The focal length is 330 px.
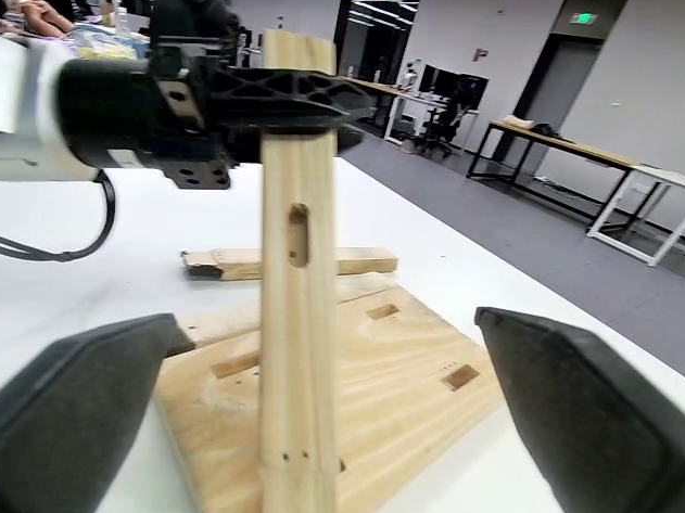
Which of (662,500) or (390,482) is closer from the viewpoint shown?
(662,500)

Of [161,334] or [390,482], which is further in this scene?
[390,482]

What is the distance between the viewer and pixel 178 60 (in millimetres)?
144

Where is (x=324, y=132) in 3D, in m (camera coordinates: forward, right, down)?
(0.162, -0.009, -0.059)

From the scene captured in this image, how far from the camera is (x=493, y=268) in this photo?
1.505 ft

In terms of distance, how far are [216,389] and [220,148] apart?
136 millimetres

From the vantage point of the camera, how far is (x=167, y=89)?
0.146m

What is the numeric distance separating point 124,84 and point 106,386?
0.169m

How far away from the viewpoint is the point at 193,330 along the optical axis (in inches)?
9.21

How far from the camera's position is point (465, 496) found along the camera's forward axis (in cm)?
19.3

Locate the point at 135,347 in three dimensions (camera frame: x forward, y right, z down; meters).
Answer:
(0.071, -0.046, 0.020)

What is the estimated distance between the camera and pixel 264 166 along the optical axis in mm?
156

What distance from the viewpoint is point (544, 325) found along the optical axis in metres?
0.072

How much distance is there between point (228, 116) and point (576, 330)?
0.538 ft

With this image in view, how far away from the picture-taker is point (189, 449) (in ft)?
0.515

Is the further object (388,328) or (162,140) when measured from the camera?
(388,328)

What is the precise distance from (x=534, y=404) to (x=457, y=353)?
208 mm
